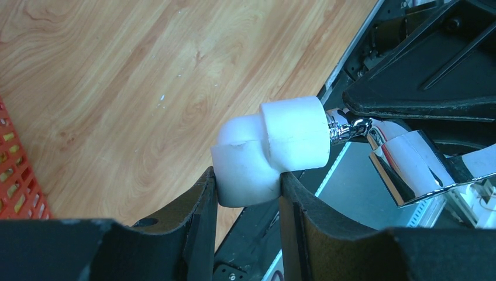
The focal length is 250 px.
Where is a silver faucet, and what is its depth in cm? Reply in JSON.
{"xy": [420, 172], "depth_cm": 10.7}
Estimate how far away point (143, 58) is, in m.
0.33
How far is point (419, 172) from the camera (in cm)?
10.7
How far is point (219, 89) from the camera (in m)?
0.38
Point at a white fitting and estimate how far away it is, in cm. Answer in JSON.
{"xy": [272, 141], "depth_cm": 11.7}
